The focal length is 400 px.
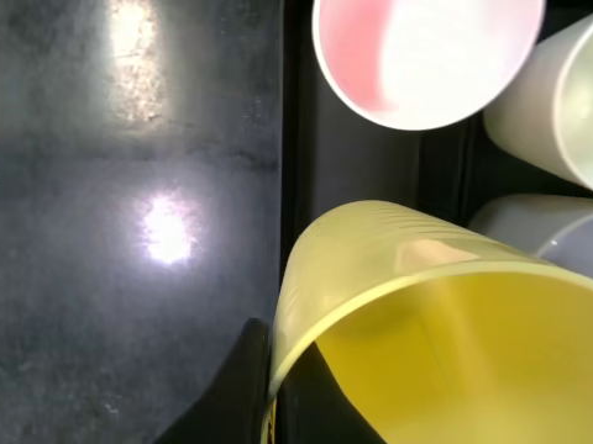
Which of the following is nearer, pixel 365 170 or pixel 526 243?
pixel 526 243

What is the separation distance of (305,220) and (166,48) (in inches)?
5.16

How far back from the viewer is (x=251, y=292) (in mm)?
261

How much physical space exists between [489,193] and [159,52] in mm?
209

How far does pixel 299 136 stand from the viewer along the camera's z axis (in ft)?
0.784

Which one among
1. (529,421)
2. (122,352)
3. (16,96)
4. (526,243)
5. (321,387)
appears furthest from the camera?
(122,352)

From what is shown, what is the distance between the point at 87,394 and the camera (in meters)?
0.276

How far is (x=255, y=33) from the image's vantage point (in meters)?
0.226

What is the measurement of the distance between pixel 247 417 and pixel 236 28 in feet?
0.710

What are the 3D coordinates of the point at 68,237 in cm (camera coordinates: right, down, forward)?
(-15.1, 1.0, 24.9)

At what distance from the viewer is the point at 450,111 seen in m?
0.155

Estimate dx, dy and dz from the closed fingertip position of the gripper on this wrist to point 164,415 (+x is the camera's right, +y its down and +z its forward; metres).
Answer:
(-0.085, 0.105, 0.186)

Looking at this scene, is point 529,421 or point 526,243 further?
point 526,243

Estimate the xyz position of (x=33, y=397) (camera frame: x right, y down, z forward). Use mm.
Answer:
(-196, 132, 276)

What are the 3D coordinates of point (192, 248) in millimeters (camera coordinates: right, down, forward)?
(-68, 17, 253)

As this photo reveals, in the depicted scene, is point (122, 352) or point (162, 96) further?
point (122, 352)

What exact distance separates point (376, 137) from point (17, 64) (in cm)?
22.0

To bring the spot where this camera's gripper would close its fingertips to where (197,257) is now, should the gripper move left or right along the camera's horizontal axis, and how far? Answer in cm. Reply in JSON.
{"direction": "left", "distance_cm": 5.4}

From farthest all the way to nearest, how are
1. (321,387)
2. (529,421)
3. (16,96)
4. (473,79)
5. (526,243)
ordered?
(16,96)
(526,243)
(473,79)
(529,421)
(321,387)

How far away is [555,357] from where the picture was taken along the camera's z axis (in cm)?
12.1

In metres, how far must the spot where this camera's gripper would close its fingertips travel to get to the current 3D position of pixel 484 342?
0.088

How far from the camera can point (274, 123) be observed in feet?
0.779

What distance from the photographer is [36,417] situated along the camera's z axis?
28.0 centimetres

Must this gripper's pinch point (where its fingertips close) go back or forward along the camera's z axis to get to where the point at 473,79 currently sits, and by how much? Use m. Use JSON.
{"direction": "forward", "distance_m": 0.062}

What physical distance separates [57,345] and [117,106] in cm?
17.4

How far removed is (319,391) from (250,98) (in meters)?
0.196

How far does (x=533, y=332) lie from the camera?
0.415 ft
